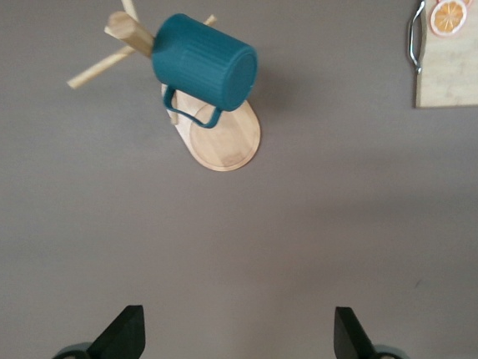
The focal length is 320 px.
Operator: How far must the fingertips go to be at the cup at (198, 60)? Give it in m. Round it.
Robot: ~0.29 m
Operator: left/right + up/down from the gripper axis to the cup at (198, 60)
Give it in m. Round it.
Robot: left by 0.05 m and up by 0.20 m
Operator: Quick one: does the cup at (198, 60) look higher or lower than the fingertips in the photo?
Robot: higher
